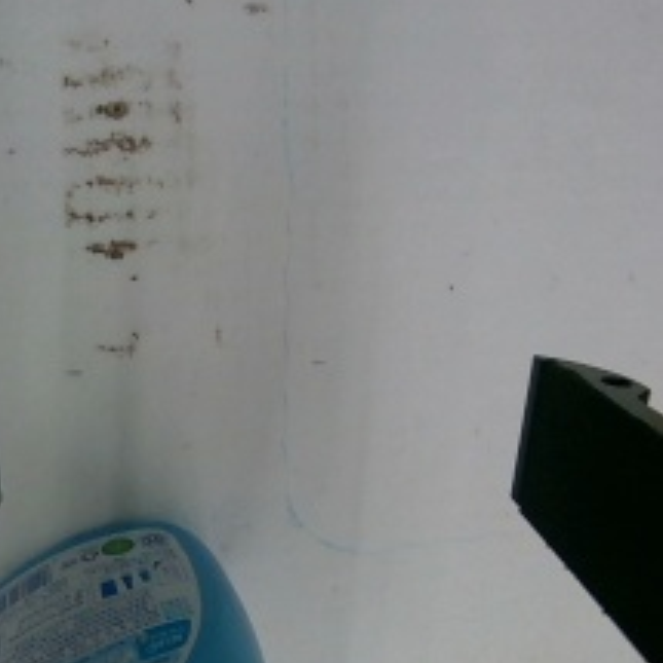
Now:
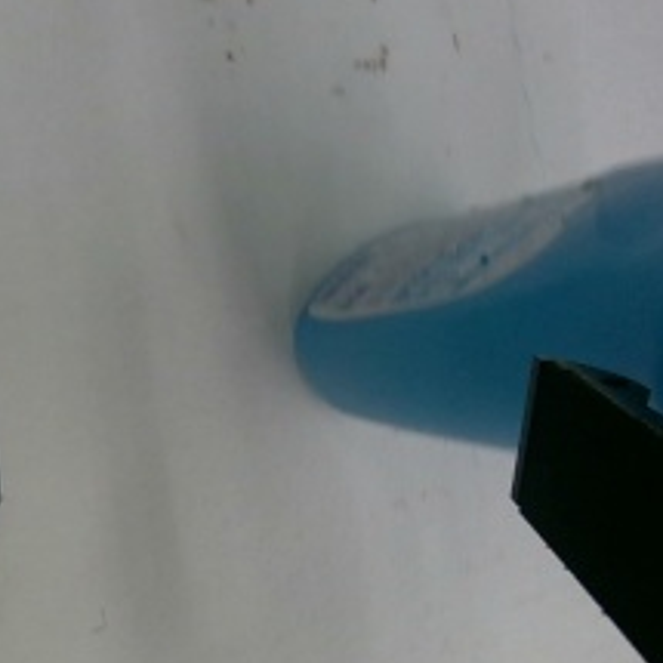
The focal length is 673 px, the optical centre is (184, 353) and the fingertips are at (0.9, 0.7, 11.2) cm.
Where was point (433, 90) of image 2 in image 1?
[183, 383]
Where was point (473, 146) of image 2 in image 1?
[216, 444]
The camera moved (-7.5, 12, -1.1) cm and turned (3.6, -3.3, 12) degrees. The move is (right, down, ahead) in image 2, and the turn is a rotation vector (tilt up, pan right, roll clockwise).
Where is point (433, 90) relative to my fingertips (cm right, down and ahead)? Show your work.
In image 1: (183, 383)
Lens distortion: small
Corrected for the turn = (183, 383) rotated by (-3.6, 3.3, -12) degrees = (232, 421)
Shift in y = 421 - 90 = 331 px
Pixels from centre = 421 - 353 = 68 px
Depth = (focal length * move down - pixels from centre * move ahead) / shift = (673 * 12 - 68 * (-1.1)) / 331 = (8076 - (-74.8)) / 331 = 8150.8 / 331 = 24.6 cm
Right of the camera = (x - centre x) * depth / focal length = (433 - 184) * 24.6 / 673 = 9.1 cm
Down from the camera = (y - centre y) * depth / focal length = (90 - 353) * 24.6 / 673 = -9.6 cm
Offset = (right, down, depth) - fingertips = (9.1, -9.6, 24.6) - (0.9, 0.7, 11.2) = (8.2, -10.3, 13.4) cm
Would the fingertips close on that exact spot? no
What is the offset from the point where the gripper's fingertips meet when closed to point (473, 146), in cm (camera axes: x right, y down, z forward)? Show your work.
In image 1: (216, 444)
Lens distortion: small
Corrected for the turn = (216, 444) rotated by (-3.6, 3.3, -12) degrees = (278, 475)
Shift in y = 475 - 146 = 329 px
Pixels from centre = 475 - 353 = 122 px
Depth = (focal length * move down - pixels from centre * move ahead) / shift = (673 * 12 - 122 * (-1.1)) / 329 = (8076 - (-134.2)) / 329 = 8210.2 / 329 = 25.0 cm
Right of the camera = (x - centre x) * depth / focal length = (473 - 184) * 25.0 / 673 = 10.7 cm
Down from the camera = (y - centre y) * depth / focal length = (146 - 353) * 25.0 / 673 = -7.7 cm
Offset = (right, down, depth) - fingertips = (10.7, -7.7, 25.0) - (0.9, 0.7, 11.2) = (9.8, -8.4, 13.8) cm
Would the fingertips close on that exact spot? no
